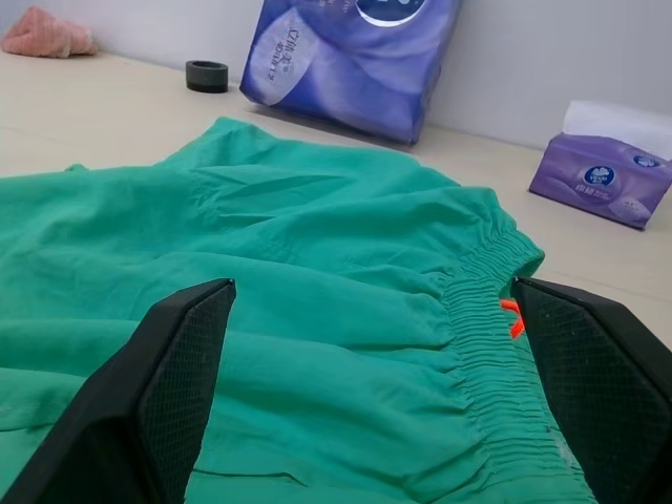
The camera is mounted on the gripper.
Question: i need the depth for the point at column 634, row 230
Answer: approx. 17.1 in

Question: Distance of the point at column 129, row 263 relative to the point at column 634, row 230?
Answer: approx. 18.8 in

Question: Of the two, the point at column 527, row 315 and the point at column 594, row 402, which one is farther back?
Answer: the point at column 527, row 315

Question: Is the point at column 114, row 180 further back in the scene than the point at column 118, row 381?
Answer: yes

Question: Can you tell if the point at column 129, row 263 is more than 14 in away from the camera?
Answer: no

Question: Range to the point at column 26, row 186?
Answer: approx. 9.5 in

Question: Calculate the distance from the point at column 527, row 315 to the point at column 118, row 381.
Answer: approx. 3.4 in

